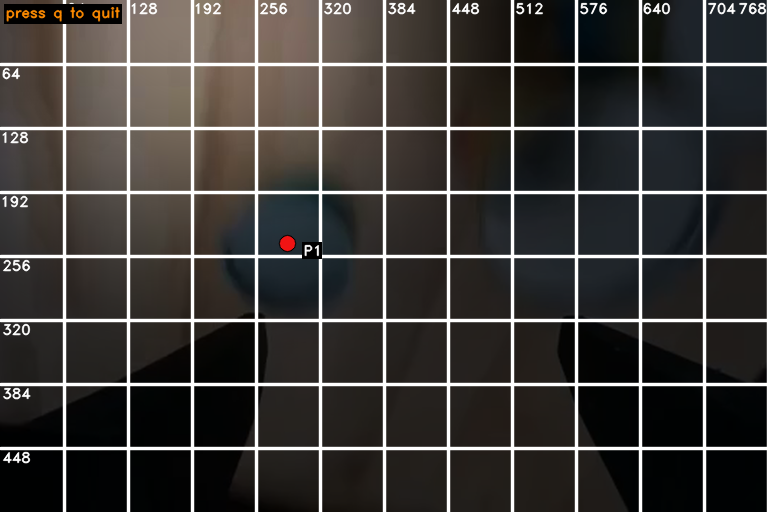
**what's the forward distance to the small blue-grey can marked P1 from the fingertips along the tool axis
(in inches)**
4.3 in

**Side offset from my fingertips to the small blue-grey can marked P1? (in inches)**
Left 2.1 in

